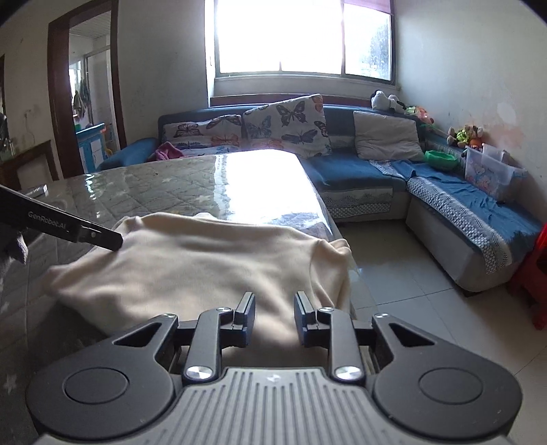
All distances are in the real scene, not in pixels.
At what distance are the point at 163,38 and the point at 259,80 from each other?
1.116 metres

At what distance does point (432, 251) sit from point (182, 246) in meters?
1.432

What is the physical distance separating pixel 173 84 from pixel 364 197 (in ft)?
5.583

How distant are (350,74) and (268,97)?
3.616 feet

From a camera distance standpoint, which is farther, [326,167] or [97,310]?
[326,167]

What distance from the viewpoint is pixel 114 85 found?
5.163ft

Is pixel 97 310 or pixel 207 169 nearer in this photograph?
pixel 97 310

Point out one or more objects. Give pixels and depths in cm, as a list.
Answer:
- blue corner sofa (362, 170): 151.6 cm
- tiled floor (403, 274): 119.4 cm

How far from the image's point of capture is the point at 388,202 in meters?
1.475

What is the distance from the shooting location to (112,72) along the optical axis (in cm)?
150.5

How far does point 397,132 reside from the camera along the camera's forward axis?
1.784 metres

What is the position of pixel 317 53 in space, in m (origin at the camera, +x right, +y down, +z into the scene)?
(0.483, -2.018, 2.238)

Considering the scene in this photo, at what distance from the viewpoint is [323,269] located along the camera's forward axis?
175 mm

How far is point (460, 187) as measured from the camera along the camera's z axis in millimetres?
1269

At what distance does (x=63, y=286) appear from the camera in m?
0.167

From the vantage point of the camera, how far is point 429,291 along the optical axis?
107.4 centimetres

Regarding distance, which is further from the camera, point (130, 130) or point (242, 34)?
point (242, 34)

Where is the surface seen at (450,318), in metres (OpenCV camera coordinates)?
(0.813, 0.373, 0.920)
